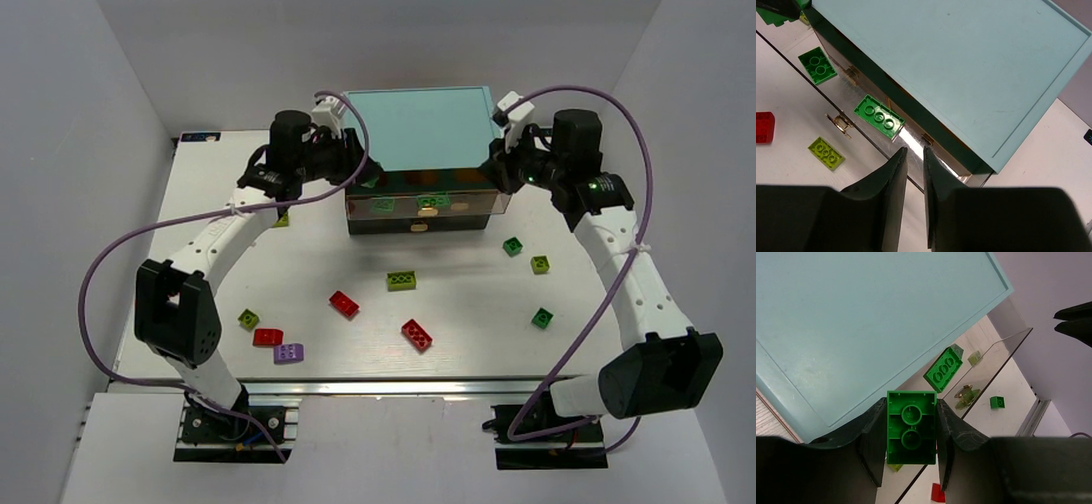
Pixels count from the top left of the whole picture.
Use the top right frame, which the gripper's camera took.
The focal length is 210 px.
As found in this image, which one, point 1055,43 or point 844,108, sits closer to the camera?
point 1055,43

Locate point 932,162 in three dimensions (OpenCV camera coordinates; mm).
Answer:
(5, 18, 113)

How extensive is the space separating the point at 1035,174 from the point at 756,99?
62.4 centimetres

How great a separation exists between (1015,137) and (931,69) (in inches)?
4.61

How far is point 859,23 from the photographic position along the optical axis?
0.235m

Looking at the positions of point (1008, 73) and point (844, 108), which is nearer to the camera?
point (1008, 73)

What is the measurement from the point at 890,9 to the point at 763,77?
1.212 ft

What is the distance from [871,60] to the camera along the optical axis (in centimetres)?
22.9

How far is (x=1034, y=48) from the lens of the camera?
0.252 meters

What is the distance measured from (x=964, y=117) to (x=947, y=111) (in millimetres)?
20

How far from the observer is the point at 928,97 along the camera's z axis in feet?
0.725

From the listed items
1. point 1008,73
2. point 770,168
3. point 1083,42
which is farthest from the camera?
point 770,168

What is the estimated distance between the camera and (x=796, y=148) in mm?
412

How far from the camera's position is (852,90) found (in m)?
0.457

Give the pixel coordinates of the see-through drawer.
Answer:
(909,139)

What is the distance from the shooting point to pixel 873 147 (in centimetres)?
43.0

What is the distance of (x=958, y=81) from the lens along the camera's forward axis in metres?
0.230

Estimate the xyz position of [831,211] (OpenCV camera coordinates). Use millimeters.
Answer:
(-16, 15, 36)
